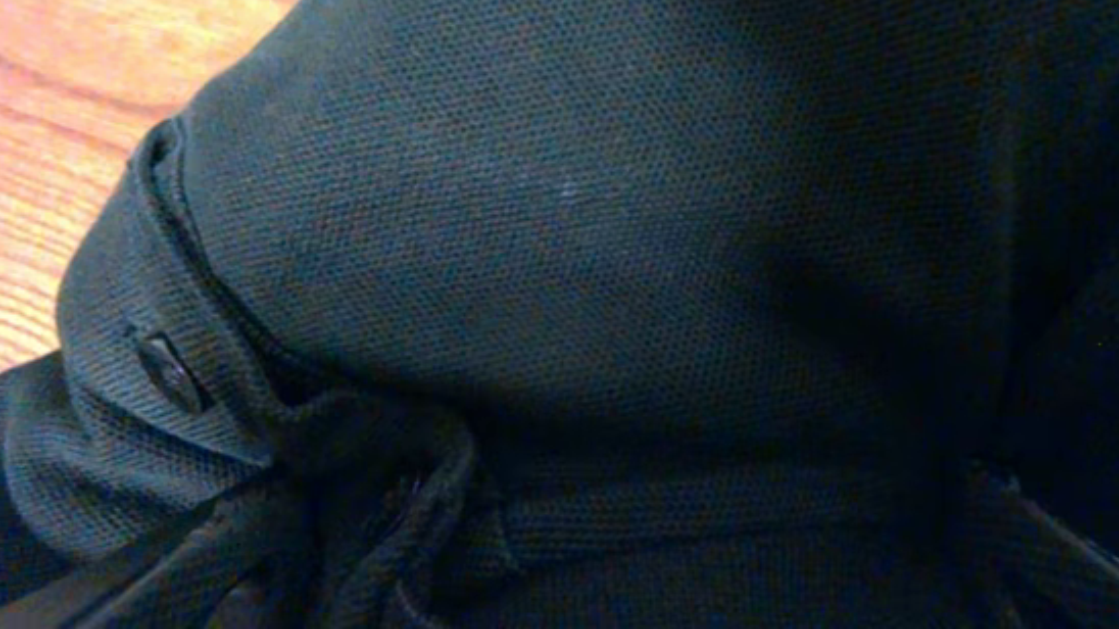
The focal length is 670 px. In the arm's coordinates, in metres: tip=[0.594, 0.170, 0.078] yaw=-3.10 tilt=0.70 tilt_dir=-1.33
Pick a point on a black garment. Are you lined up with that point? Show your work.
Black garment: at (736, 201)
Spot straight below the gripper: (628, 496)
Error right in the picture: about 0.017 m
Error up in the picture: about 0.036 m
Picture right, in the arm's axes = (cos(yaw), sin(yaw)) = (cos(-3.10), sin(-3.10)) = (-0.999, -0.042)
Picture up, in the arm's axes = (-sin(yaw), cos(yaw)) = (0.042, -0.999)
Move = error right * picture right + error up * picture up = 0.017 * (-0.999, -0.042) + 0.036 * (0.042, -0.999) = (-0.015, -0.037) m
New position = tip + move = (0.594, 0.170) + (-0.015, -0.037) = (0.579, 0.133) m
Length of the move = sqrt((-0.015)^2 + (-0.037)^2) = 0.040 m
Lined up (within 0.02 m)? 0.040 >= 0.02, so no
